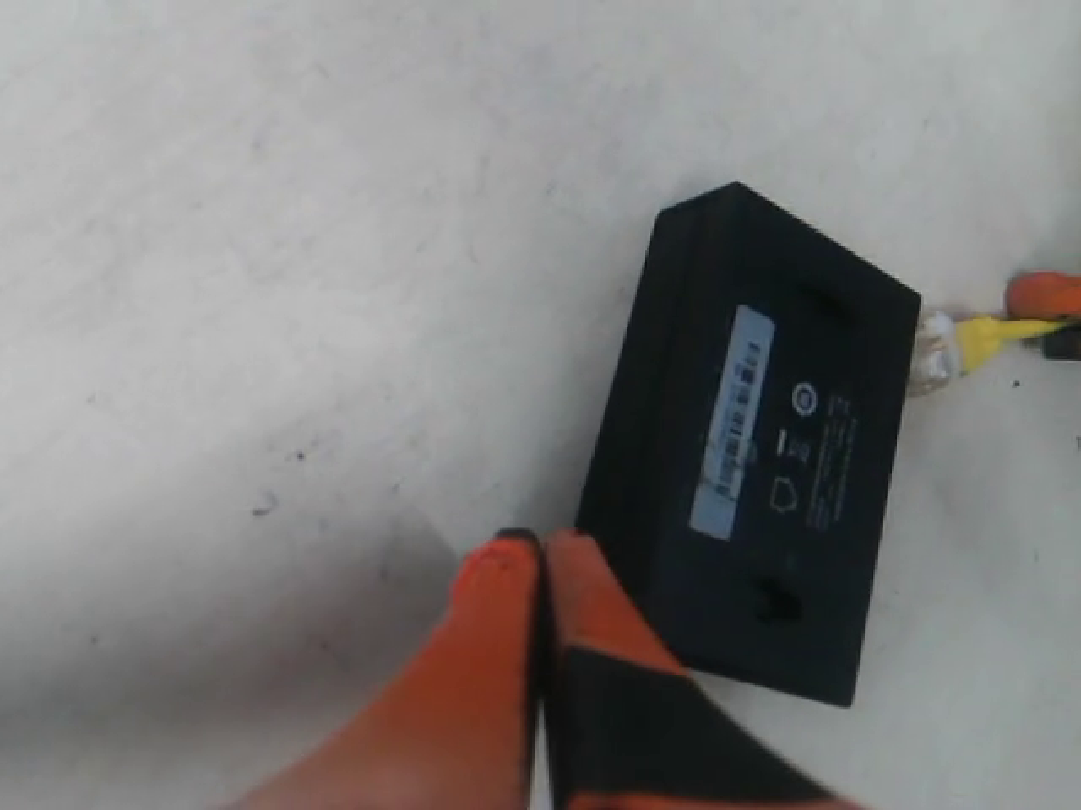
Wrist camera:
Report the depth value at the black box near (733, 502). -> The camera is 5.2 inches from the black box near (733, 502).
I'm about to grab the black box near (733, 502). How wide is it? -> About 2.1 inches, judging by the image.
